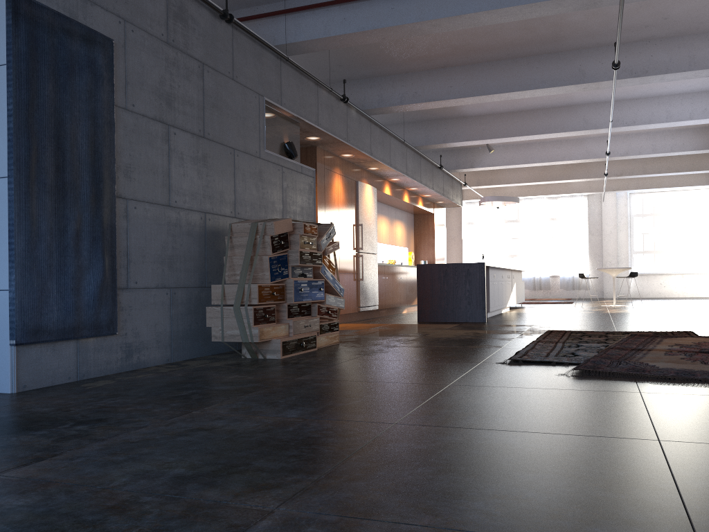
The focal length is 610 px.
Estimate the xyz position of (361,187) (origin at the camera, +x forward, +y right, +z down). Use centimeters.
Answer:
(1074, -34, -161)

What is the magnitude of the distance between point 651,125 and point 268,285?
8.79 meters

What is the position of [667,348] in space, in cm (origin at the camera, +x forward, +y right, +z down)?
(543, 254, 61)

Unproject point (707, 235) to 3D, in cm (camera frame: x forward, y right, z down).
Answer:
(2128, 1136, -151)

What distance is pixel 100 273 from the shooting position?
4.40m

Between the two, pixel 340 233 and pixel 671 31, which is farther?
pixel 340 233

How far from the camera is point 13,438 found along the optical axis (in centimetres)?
264

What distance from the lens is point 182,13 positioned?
17.8 ft

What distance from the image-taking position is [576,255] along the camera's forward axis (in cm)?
2233

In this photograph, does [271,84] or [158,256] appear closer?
[158,256]

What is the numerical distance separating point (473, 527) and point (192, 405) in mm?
2121

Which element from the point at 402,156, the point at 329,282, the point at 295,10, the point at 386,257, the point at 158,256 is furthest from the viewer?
the point at 386,257

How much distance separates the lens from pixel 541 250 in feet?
75.0

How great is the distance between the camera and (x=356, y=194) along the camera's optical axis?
1065cm

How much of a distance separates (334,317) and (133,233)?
95.3 inches

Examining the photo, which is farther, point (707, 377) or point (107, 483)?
point (707, 377)

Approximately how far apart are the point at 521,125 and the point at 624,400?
9.53 metres

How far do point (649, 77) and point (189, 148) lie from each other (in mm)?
6491

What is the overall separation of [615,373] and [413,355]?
1804 mm

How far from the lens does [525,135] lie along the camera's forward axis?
1190 centimetres

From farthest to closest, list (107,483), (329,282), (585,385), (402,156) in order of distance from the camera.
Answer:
(402,156) > (329,282) > (585,385) > (107,483)

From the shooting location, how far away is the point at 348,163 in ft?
33.9

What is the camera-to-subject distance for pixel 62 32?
4161 mm
